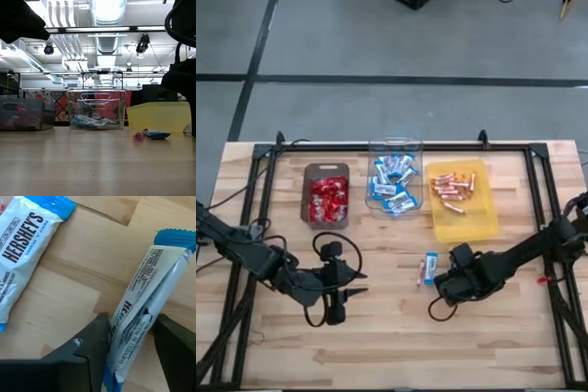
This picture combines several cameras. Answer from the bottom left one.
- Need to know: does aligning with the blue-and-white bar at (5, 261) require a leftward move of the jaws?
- yes
